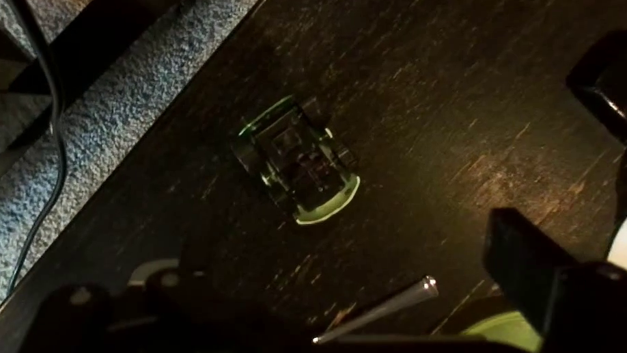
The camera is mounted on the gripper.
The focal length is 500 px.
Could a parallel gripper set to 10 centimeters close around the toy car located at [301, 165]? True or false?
True.

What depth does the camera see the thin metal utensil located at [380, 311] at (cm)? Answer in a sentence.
Looking through the camera, the thin metal utensil located at [380, 311] is about 38.8 centimeters away.

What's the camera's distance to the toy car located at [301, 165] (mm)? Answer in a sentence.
The camera is separated from the toy car located at [301, 165] by 351 millimeters.

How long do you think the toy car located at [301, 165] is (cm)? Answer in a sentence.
Based on the photo, the length of the toy car located at [301, 165] is estimated at 9.0 centimeters.

